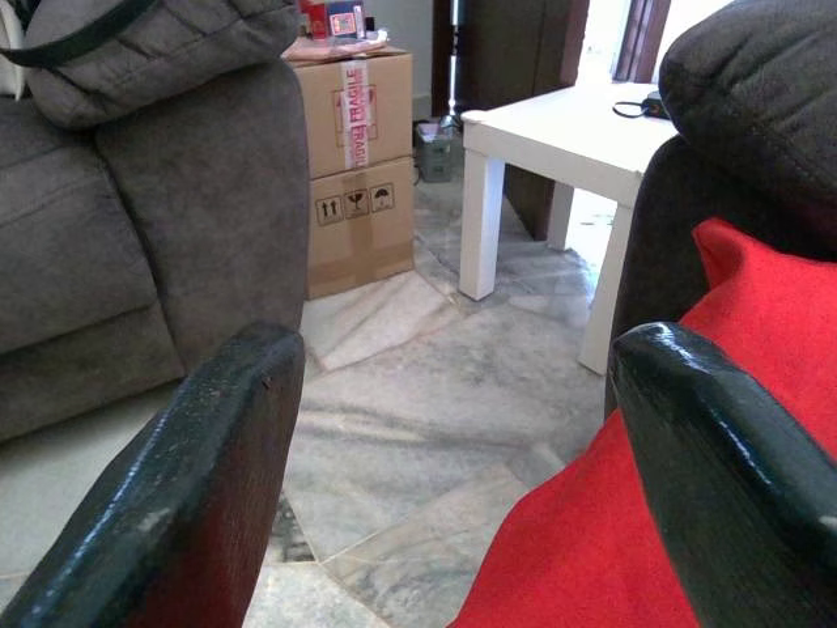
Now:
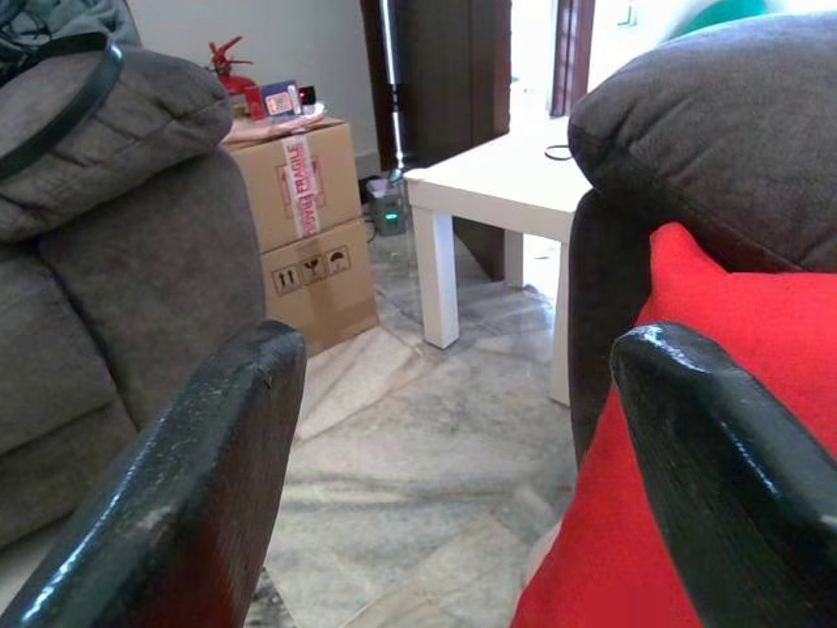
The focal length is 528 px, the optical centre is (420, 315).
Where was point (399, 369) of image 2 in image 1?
[430, 315]
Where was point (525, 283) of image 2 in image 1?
[566, 246]
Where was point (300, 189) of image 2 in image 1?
[353, 118]
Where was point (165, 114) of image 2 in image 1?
[233, 12]
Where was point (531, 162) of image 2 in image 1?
[597, 116]
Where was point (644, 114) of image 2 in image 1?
[756, 50]
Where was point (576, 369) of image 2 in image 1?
[621, 328]
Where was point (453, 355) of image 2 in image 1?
[485, 308]
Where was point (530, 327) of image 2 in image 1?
[566, 291]
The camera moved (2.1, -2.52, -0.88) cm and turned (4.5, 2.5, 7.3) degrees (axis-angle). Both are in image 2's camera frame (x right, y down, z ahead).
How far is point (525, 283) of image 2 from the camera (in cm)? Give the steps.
Match in image 1: (566, 246)
Lens distortion: small
Corrected for the turn = (566, 246) rotated by (-4.5, -2.5, -7.3) degrees = (533, 272)
Parallax in y = 272 - 283 = -11 px
Pixels from centre = 272 - 315 = -43 px
Depth = (focal length * move down - pixels from centre * move ahead) / parallax = (528 * (-2.52) - (-43) * (-0.88)) / (-11) = (-1330.56 - 37.84) / (-11) = -1368.4 / (-11) = 124.4 cm
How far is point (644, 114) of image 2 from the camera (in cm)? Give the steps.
Match in image 1: (756, 50)
Lens distortion: small
Corrected for the turn = (756, 50) rotated by (-4.5, -2.5, -7.3) degrees = (682, 70)
Parallax in y = 70 - 114 = -44 px
Pixels from centre = 70 - 315 = -245 px
Depth = (focal length * move down - pixels from centre * move ahead) / parallax = (528 * (-2.52) - (-245) * (-0.88)) / (-44) = (-1330.56 - 215.6) / (-44) = -1546.16 / (-44) = 35.1 cm
